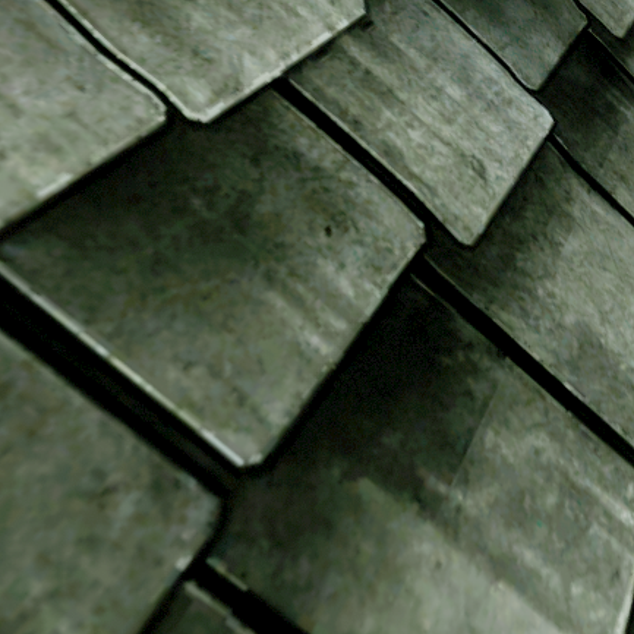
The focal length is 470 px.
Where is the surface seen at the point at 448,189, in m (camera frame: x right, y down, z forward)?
(0.33, -0.32, 1.13)

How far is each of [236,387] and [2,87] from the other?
0.64 metres

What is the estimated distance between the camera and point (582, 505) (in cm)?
96

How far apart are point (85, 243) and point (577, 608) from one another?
1.13m

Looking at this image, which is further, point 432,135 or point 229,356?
point 432,135

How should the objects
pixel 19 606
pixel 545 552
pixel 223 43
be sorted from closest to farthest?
pixel 19 606
pixel 545 552
pixel 223 43

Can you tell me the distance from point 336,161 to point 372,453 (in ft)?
2.04

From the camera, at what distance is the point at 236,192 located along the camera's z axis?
925 millimetres

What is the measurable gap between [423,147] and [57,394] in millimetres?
943

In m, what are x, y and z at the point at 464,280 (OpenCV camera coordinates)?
(0.35, -0.09, 1.07)

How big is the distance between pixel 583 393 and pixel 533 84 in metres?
0.99

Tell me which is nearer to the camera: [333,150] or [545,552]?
[545,552]

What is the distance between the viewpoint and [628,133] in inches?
60.8

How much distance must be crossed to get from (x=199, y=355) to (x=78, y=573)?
1.09ft

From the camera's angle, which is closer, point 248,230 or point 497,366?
point 248,230

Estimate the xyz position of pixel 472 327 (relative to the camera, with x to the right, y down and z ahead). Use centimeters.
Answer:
(35, 2, 102)

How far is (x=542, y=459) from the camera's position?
967mm

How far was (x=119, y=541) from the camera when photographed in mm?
670

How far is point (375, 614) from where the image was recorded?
76 centimetres

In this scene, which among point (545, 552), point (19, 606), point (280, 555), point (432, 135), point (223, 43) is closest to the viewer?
point (19, 606)

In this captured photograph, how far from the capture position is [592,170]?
139 centimetres

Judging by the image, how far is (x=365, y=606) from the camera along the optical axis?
0.75 metres

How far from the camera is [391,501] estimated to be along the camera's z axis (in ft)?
2.71
